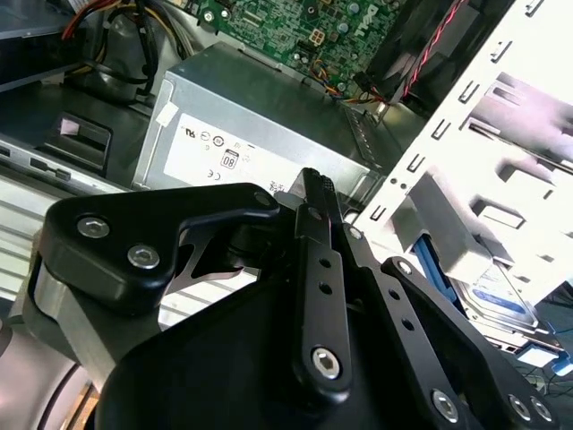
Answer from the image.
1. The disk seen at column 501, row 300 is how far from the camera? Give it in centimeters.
~32.8 cm
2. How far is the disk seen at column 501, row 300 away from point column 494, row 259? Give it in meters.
~0.081 m
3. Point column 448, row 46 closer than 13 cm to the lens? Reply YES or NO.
NO
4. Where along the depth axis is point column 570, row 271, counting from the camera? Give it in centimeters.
~45.7 cm
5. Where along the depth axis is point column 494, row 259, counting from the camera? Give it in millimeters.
~396 mm
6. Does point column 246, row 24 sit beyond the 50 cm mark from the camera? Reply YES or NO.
NO
